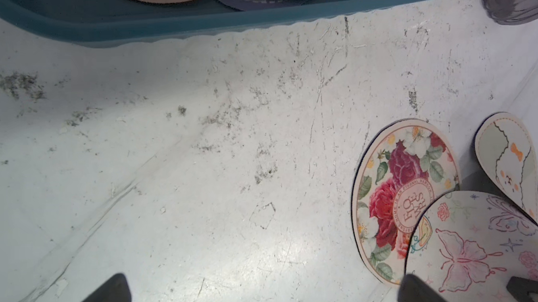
1. Is the gripper to the left of the rose-print coaster at 407,172 in the image? True or false?
True.
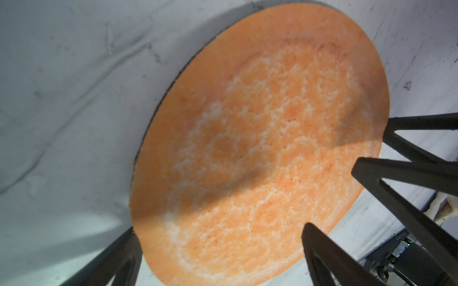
2. Is the gripper to the left of the orange coaster at 274,109 in the image? True or false?
True.
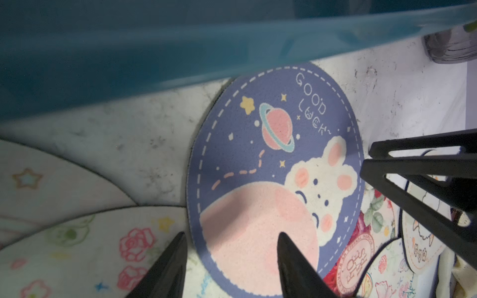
3. Is the gripper to the left of the blue cartoon coaster at 274,178 in the image? True or false?
True.
